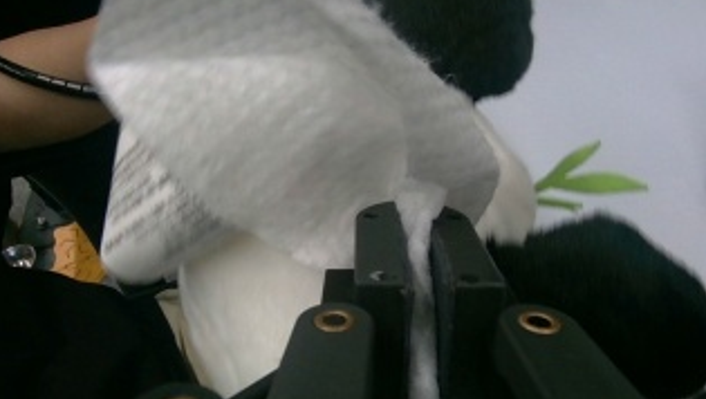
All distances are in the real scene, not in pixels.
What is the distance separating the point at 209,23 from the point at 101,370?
331mm

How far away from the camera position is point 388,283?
7.7 cm

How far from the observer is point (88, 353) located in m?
0.374

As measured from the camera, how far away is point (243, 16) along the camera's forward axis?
0.124 meters

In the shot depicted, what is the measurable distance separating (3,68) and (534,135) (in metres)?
0.415

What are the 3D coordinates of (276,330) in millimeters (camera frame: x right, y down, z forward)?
(-20, 35, 128)

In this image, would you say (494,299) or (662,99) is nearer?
(494,299)

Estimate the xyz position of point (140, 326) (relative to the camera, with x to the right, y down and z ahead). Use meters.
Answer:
(-0.184, 0.110, 0.421)

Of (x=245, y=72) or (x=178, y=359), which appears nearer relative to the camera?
(x=245, y=72)

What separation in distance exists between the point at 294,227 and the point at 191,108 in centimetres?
3.8

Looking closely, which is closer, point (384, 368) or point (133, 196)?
point (384, 368)

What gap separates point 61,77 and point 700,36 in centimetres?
55.4

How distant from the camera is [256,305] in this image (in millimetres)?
135

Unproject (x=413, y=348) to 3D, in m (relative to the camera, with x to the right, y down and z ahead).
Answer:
(0.011, 0.027, 0.087)

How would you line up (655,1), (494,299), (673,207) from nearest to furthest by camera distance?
(494,299) → (673,207) → (655,1)

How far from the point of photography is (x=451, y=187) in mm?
130

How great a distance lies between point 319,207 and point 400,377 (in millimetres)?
50

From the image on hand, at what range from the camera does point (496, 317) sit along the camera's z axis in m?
0.076

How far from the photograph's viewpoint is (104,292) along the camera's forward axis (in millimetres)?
451

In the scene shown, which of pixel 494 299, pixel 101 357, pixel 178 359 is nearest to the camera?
pixel 494 299

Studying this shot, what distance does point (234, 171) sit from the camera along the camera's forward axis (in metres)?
0.106

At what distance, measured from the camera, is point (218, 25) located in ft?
0.416

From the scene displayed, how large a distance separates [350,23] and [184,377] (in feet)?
1.230
